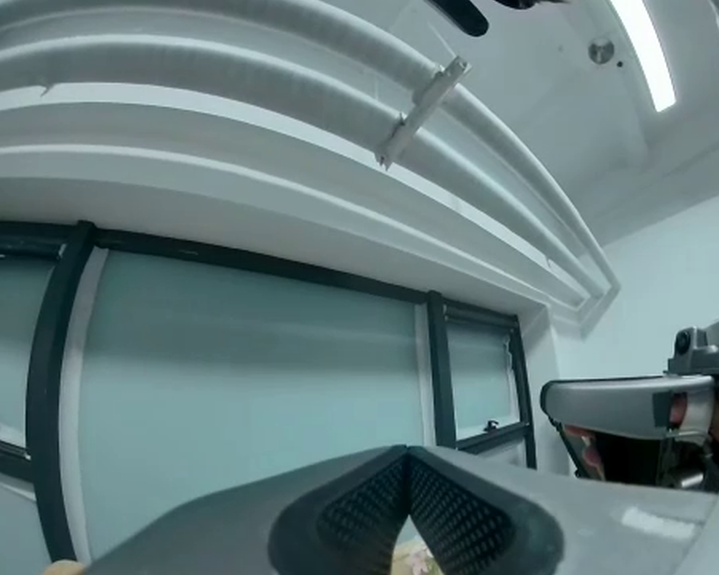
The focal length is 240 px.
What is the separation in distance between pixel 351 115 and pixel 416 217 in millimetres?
516

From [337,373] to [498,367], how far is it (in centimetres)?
116.4

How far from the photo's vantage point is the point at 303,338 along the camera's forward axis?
97.1 centimetres

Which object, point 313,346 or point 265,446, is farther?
point 313,346

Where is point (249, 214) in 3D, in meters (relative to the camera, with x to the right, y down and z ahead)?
(-0.355, -0.240, 0.765)

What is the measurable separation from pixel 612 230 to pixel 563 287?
105.7cm

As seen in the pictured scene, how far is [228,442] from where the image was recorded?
699mm

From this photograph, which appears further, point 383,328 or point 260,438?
point 383,328

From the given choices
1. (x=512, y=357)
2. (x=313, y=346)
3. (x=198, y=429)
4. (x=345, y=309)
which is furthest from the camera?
(x=512, y=357)

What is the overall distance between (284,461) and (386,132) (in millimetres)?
1176

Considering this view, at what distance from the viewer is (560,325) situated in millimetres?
1508

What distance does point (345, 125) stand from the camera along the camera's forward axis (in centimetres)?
70.0

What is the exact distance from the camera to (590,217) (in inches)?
73.67

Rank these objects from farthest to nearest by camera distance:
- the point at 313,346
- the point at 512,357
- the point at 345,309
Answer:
the point at 512,357 > the point at 345,309 > the point at 313,346

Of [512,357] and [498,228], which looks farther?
[512,357]

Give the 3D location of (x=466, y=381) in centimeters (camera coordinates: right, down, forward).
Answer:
(62.2, 54.9, 124.3)

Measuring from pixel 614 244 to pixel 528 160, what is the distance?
80.63 inches

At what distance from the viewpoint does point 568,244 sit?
205.0 cm

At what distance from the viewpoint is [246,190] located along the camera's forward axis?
752mm

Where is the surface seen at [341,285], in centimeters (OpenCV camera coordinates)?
(-8.1, -0.8, 111.4)

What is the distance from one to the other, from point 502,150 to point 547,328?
1311 mm

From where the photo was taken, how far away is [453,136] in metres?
1.536

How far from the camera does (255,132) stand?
2.401ft
